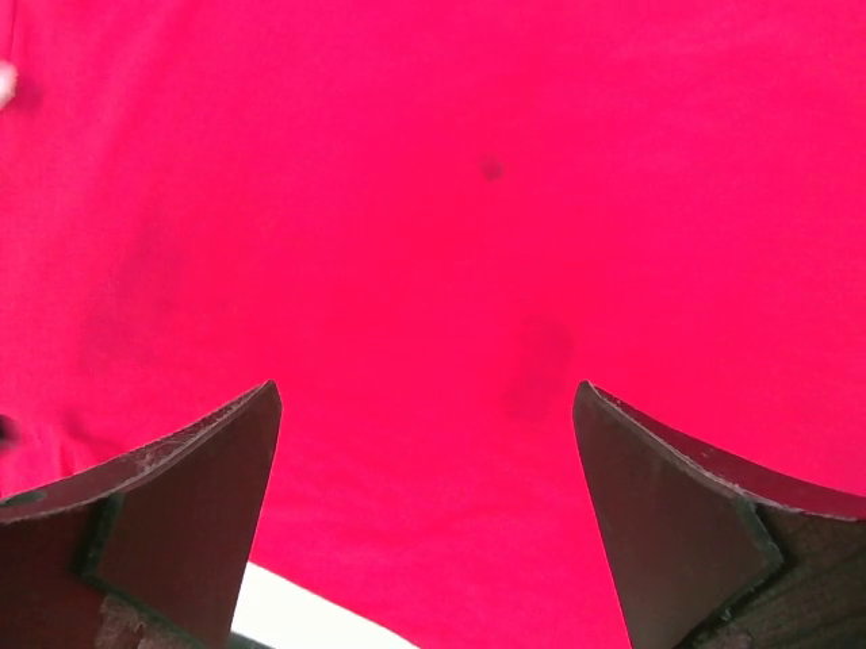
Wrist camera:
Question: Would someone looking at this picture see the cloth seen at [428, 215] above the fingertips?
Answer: yes

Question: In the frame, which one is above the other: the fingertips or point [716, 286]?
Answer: point [716, 286]

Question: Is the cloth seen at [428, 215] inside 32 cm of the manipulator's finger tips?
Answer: yes

